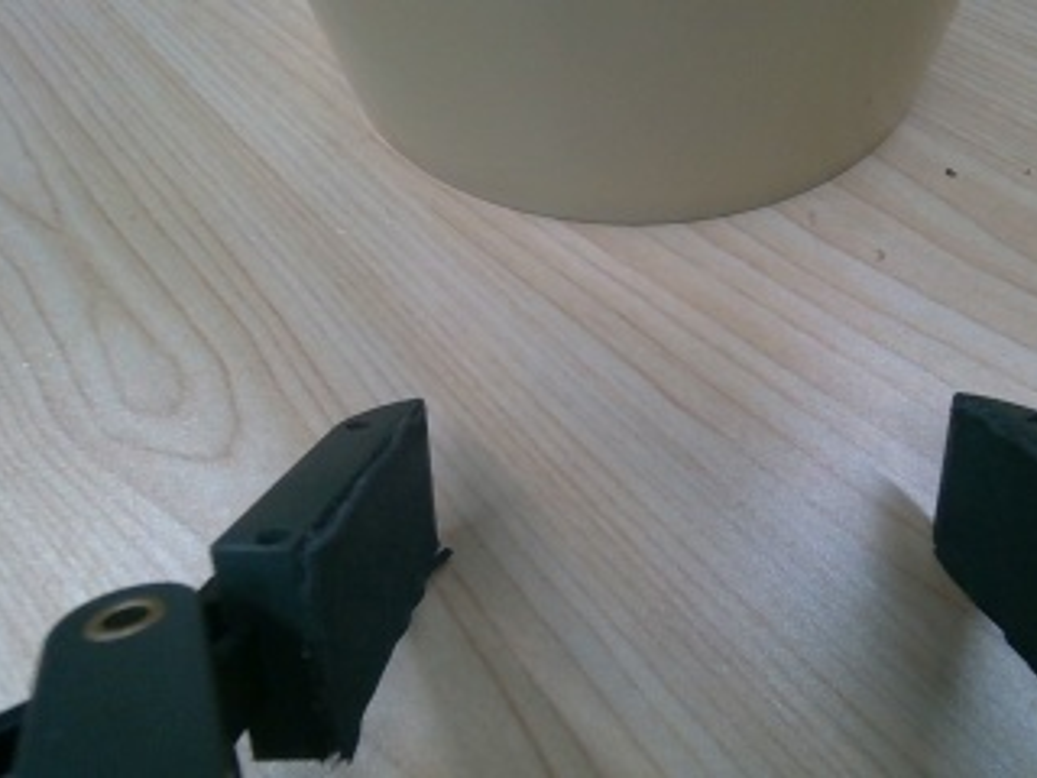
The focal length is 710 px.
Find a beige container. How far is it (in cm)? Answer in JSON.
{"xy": [633, 111], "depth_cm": 11.0}
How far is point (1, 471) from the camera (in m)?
0.109
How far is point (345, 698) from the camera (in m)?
0.062
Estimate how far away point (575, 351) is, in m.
0.119
